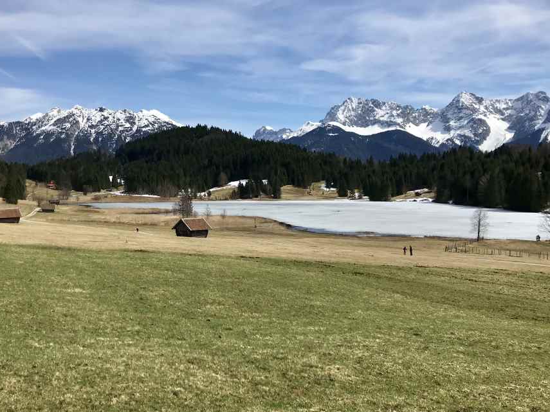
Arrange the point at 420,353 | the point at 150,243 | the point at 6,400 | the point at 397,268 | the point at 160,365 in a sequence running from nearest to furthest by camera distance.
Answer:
1. the point at 6,400
2. the point at 160,365
3. the point at 420,353
4. the point at 397,268
5. the point at 150,243

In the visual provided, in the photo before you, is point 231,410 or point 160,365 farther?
point 160,365

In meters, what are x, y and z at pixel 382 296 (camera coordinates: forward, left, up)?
(36.48, -8.63, -7.31)

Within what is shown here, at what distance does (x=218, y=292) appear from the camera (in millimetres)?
32352

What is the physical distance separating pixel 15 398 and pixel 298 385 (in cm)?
910

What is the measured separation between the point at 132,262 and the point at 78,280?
10.3 meters

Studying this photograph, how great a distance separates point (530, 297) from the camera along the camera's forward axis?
1584 inches

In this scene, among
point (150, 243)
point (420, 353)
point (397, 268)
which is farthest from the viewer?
point (150, 243)

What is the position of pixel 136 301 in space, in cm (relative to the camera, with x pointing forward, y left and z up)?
(2791, 866, -594)

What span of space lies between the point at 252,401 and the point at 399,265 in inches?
1815

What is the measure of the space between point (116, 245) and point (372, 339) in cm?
4303

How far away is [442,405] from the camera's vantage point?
15.5 meters

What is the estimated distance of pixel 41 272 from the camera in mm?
32841

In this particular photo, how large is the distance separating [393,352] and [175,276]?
20.9 metres

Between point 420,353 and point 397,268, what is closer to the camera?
point 420,353

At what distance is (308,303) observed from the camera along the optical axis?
31.4 metres

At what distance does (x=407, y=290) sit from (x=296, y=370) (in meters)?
25.1

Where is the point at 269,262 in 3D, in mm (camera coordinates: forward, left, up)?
(51464, 671, -6480)

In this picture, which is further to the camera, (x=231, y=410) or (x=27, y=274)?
(x=27, y=274)

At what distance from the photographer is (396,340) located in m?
23.5

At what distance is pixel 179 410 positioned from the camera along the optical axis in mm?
13468

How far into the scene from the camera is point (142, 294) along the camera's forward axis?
29.9m

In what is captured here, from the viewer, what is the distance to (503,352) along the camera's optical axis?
22978mm
